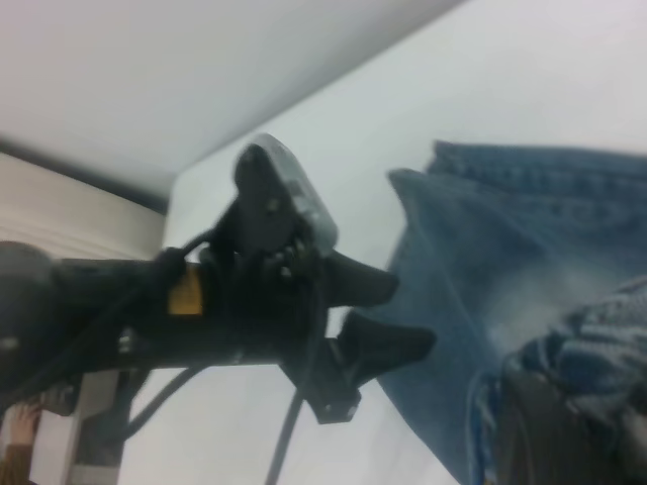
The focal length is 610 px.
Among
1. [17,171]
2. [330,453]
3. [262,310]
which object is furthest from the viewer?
[17,171]

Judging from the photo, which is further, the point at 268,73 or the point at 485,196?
the point at 268,73

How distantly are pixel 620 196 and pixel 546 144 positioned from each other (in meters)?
0.074

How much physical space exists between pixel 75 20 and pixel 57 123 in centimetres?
27.0

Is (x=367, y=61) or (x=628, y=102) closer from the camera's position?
(x=628, y=102)

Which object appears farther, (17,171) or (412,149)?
(17,171)

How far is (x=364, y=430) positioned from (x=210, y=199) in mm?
504

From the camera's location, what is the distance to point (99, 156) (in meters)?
1.043

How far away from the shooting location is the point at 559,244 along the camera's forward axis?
400 mm

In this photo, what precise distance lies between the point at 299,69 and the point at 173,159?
1.144 ft

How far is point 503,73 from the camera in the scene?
0.488m

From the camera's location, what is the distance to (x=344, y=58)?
2.371 feet

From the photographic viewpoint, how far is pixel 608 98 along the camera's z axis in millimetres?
402

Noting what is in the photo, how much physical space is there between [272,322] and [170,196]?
0.874 m

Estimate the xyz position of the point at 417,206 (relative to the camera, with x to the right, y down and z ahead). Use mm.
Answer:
(82, -34, 508)

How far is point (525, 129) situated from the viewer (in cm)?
45.4

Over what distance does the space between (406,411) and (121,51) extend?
0.569m

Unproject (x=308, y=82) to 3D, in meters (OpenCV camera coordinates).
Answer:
(-0.012, -0.208, 0.772)

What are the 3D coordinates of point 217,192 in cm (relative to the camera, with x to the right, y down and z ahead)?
(-14.6, -8.1, 89.7)

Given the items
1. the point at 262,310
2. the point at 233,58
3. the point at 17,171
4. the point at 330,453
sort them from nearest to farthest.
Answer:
the point at 262,310, the point at 330,453, the point at 233,58, the point at 17,171

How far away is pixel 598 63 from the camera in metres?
0.416

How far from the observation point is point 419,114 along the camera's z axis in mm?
560

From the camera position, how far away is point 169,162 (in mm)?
1031
